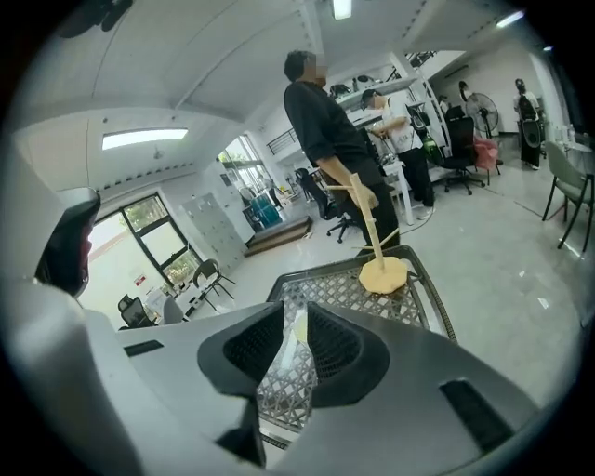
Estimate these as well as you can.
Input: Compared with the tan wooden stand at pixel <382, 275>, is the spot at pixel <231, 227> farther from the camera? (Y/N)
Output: Y
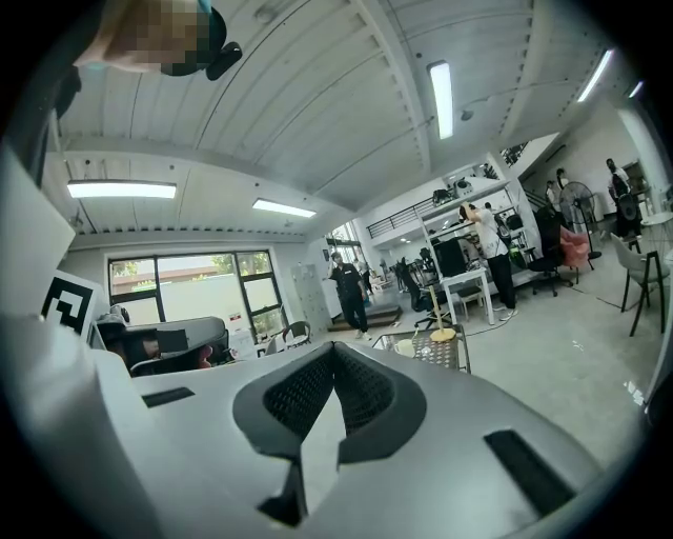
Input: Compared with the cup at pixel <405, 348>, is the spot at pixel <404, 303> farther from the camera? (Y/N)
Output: Y
